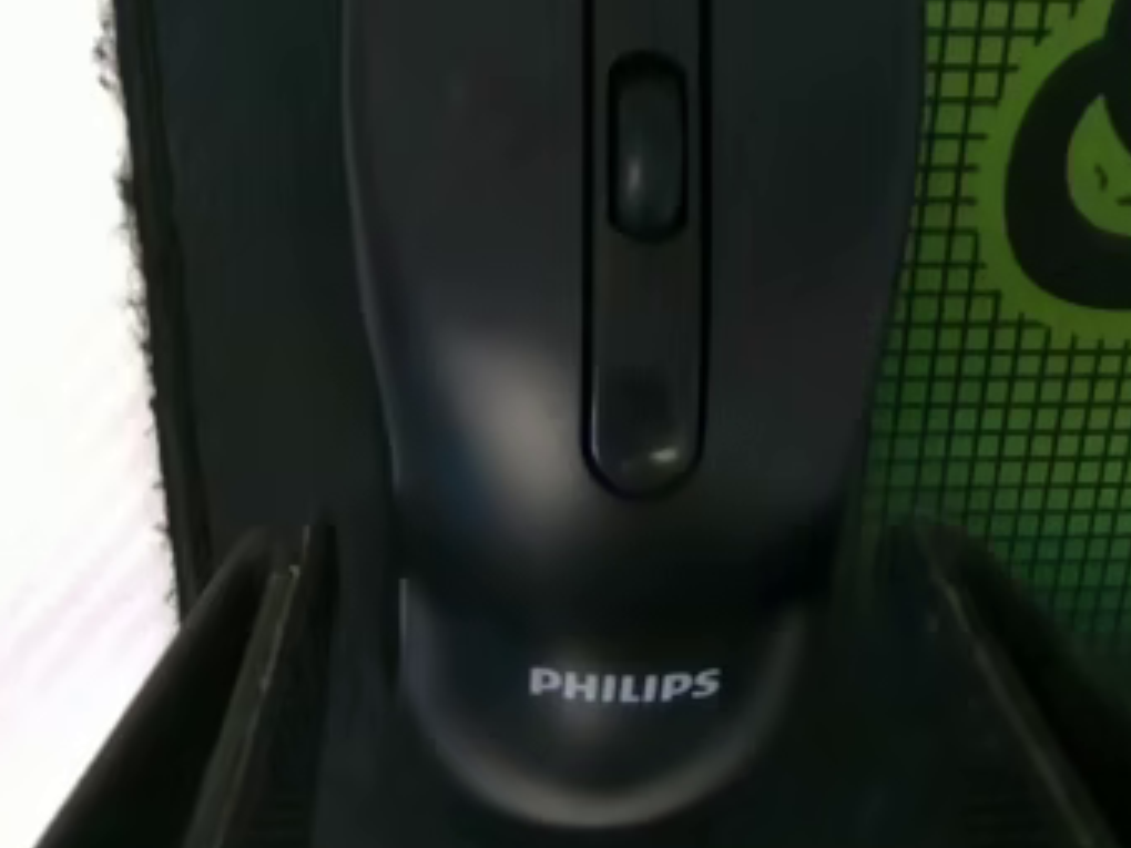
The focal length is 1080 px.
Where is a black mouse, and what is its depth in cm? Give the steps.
Position in the image: (603, 360)
Endpoints: (387, 410), (866, 410)
Span in pixels = 866 - 387 = 479 px
Actual span ≈ 4.8 cm
Distance from the camera = focal length · actual span / span in pixels = 1080 · 4.8 / 479 = 10.8 cm
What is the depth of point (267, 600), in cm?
10.9
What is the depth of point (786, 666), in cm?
11.9
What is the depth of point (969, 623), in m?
0.103
